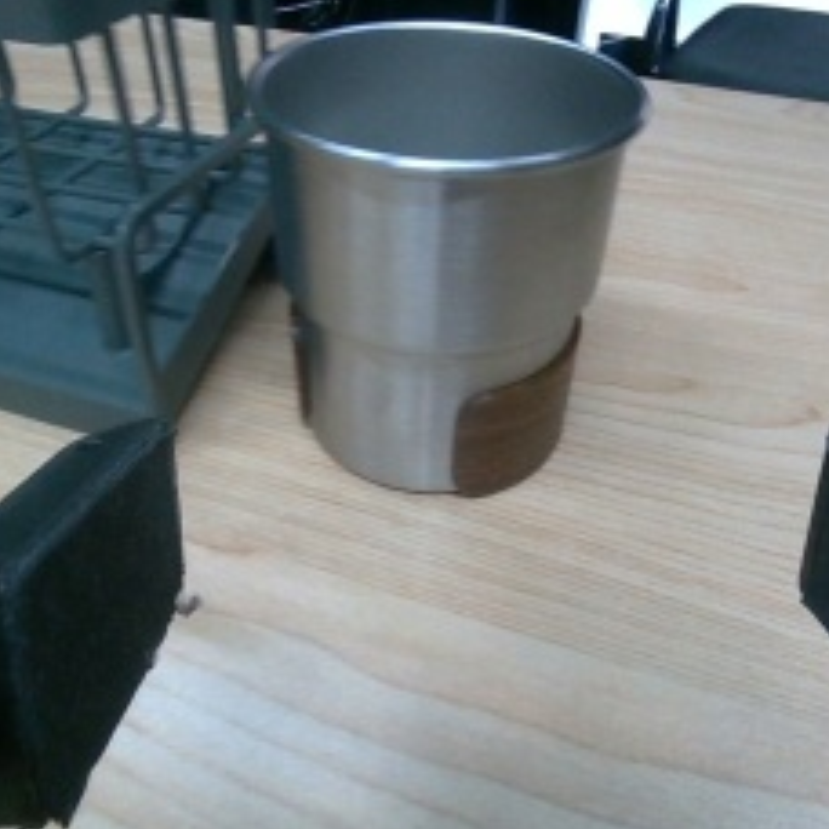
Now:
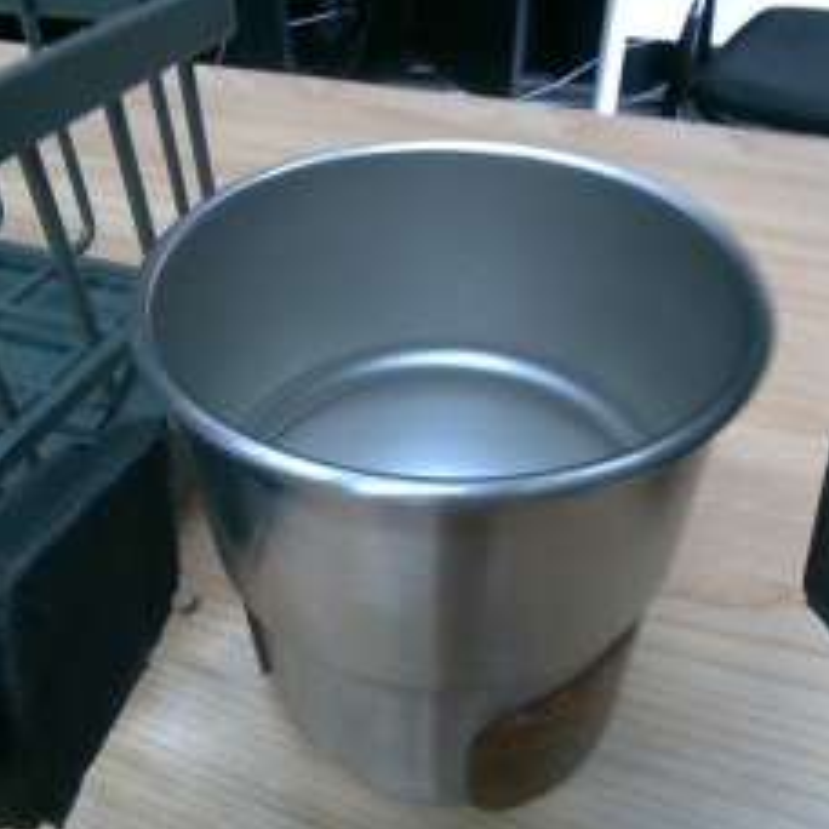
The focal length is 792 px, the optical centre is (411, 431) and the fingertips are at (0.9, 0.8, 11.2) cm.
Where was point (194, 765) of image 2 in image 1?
[253, 473]
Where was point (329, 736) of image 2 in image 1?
[355, 436]
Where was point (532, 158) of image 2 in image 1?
[505, 34]
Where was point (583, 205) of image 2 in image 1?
[536, 65]
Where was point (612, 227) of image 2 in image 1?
[554, 77]
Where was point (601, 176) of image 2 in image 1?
[551, 44]
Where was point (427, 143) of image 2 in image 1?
[430, 24]
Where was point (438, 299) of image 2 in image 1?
[435, 121]
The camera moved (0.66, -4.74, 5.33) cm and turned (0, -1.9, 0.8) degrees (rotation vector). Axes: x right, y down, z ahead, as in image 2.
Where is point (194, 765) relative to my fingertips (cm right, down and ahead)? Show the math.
Same point in image 1: (253, 473)
Lens distortion: small
Corrected for the turn = (253, 473) rotated by (0, 1.9, -0.8) degrees = (281, 475)
Parallax in y = 475 - 765 = -290 px
Pixels from centre = 475 - 431 = 44 px
Depth = (focal length * move down - pixels from centre * move ahead) / parallax = (792 * (-4.74) - 44 * 5.33) / (-290) = (-3754.08 - 234.52) / (-290) = -3988.6 / (-290) = 13.8 cm
Right of the camera = (x - centre x) * depth / focal length = (194 - 411) * 13.8 / 792 = -3.8 cm
Down from the camera = (y - centre y) * depth / focal length = (765 - 431) * 13.8 / 792 = 5.8 cm
From the fingertips = (right, down, depth) - fingertips = (-3.8, 5.8, 13.8) - (0.9, 0.8, 11.2) = (-4.7, 5.0, 2.6) cm
Is that point where the fingertips would close? no
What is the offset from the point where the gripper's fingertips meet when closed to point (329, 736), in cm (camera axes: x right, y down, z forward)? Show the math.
Same point in image 1: (355, 436)
Lens distortion: small
Corrected for the turn = (355, 436) rotated by (0, 1.9, -0.8) degrees = (381, 437)
Parallax in y = 437 - 736 = -299 px
Pixels from centre = 437 - 431 = 6 px
Depth = (focal length * move down - pixels from centre * move ahead) / parallax = (792 * (-4.74) - 6 * 5.33) / (-299) = (-3754.08 - 31.98) / (-299) = -3786.06 / (-299) = 12.7 cm
Right of the camera = (x - centre x) * depth / focal length = (329 - 411) * 12.7 / 792 = -1.3 cm
Down from the camera = (y - centre y) * depth / focal length = (736 - 431) * 12.7 / 792 = 4.9 cm
From the fingertips = (right, down, depth) - fingertips = (-1.3, 4.9, 12.7) - (0.9, 0.8, 11.2) = (-2.2, 4.1, 1.5) cm
Is that point where the fingertips would close? no
